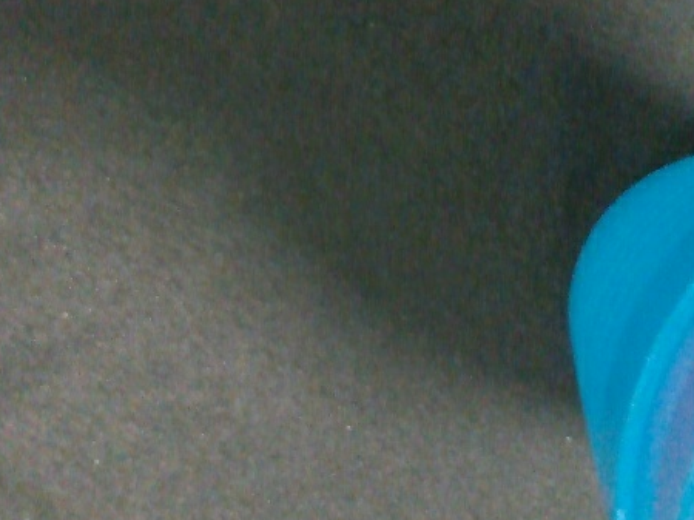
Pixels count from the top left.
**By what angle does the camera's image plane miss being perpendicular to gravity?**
5°.

